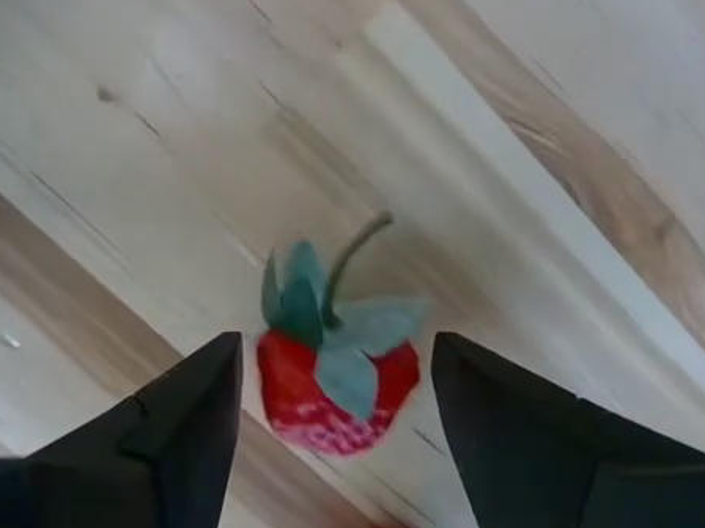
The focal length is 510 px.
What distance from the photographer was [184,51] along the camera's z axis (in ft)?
0.344

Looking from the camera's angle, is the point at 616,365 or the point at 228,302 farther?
the point at 616,365

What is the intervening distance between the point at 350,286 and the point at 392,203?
0.070 ft

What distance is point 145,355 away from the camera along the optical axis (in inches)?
4.41

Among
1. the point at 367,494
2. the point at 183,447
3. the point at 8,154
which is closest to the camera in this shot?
the point at 183,447

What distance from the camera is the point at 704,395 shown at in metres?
0.142

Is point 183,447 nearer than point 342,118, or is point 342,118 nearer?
point 183,447

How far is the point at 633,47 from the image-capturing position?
4.87 inches

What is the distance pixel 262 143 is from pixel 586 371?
9.8 centimetres

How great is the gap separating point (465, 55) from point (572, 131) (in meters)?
0.031

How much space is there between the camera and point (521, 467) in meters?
0.076

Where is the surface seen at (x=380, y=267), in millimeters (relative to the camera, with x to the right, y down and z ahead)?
(6, 1, 119)

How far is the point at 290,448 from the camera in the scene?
0.121 m

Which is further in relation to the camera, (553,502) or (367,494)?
(367,494)

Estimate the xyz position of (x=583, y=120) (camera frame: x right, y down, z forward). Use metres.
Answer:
(0.053, -0.033, 0.124)

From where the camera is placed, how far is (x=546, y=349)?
0.131 metres

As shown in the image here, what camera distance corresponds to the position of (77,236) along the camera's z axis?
10.6cm

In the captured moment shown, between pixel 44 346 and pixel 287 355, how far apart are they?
5.6 centimetres

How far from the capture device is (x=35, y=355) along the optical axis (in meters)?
0.108

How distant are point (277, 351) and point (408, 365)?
0.091ft

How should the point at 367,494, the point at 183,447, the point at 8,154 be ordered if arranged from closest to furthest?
1. the point at 183,447
2. the point at 8,154
3. the point at 367,494

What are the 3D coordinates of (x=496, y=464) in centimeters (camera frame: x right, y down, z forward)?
(2.2, 3.2, 8.2)
